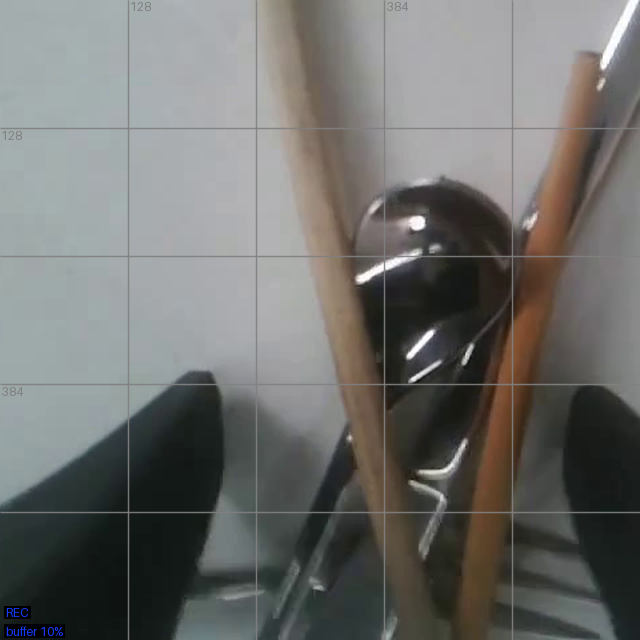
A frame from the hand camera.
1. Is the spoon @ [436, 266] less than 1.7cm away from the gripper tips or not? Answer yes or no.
no
